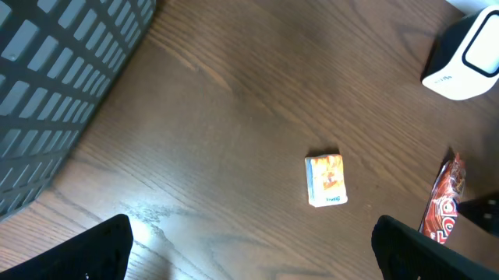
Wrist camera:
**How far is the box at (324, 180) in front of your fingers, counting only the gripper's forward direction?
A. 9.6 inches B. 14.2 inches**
A

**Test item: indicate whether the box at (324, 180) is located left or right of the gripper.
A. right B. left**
A

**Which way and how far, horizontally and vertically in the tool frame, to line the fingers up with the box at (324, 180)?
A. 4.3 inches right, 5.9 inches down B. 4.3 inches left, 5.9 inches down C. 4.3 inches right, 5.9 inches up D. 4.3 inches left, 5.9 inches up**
A

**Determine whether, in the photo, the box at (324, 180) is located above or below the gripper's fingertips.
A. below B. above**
B

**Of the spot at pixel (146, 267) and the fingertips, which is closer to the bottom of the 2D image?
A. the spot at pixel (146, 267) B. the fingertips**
A

